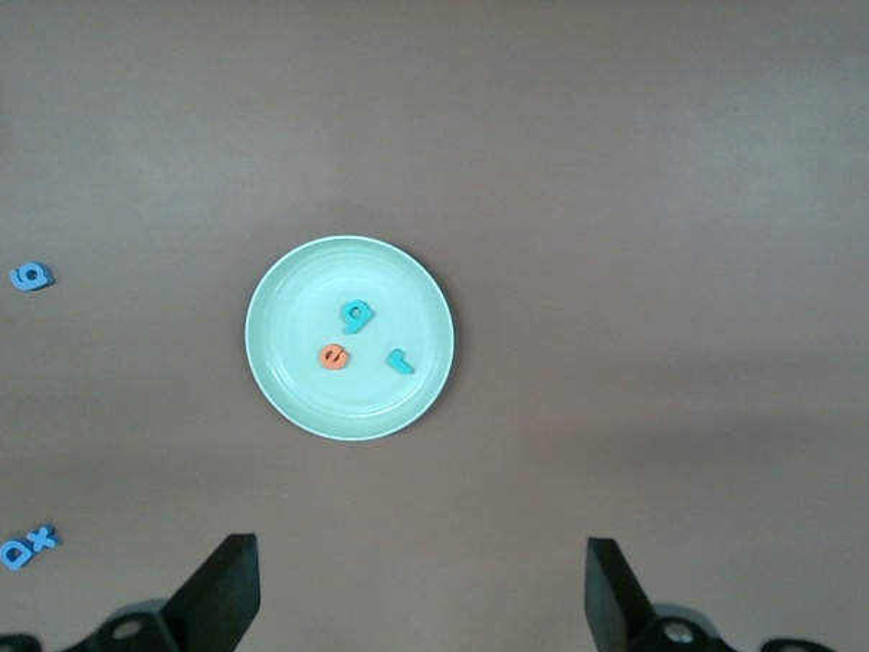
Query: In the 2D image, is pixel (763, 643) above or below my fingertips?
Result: In the 2D image, pixel (763, 643) is below the fingertips.
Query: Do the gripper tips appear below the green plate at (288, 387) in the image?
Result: Yes.
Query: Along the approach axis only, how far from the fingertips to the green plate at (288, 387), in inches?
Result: About 15.3 in along the axis.
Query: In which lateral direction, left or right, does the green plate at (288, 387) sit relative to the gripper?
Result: Left, I think.
